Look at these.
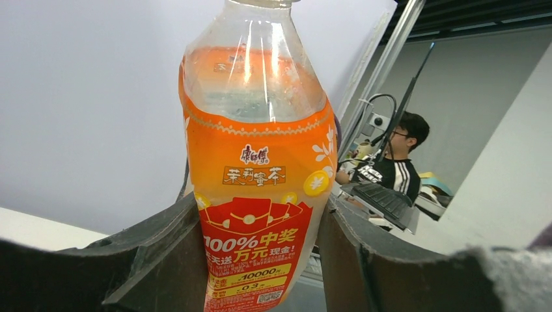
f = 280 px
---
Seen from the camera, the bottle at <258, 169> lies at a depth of 0.100 metres.
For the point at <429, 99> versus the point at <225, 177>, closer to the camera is the point at <225, 177>.
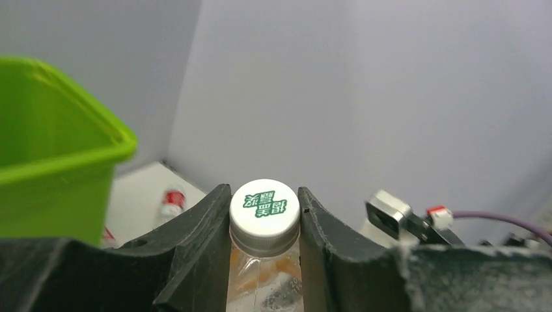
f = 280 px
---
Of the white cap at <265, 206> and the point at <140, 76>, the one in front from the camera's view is the white cap at <265, 206>.
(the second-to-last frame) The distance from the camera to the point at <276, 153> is 0.099 metres.
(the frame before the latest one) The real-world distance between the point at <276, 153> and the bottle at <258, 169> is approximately 0.009 metres.
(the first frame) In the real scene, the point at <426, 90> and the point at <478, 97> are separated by 0.738 metres, point to point.
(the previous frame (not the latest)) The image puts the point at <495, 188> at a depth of 2.143 metres.
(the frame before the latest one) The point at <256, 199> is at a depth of 0.106 metres.
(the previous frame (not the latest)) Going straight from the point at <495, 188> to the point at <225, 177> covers 2.677 metres.
